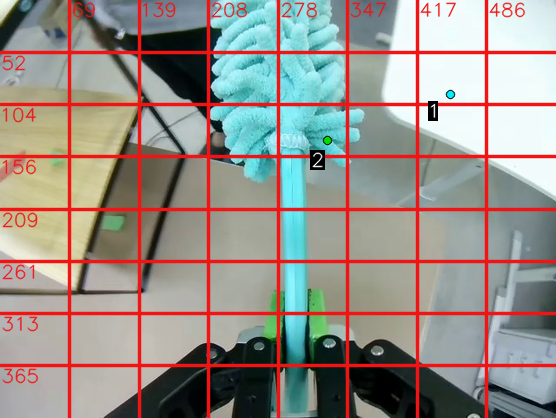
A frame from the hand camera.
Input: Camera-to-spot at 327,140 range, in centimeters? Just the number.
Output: 13.7
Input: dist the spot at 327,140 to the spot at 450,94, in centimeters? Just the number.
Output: 47.3
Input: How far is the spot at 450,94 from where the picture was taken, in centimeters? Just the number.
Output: 46.9
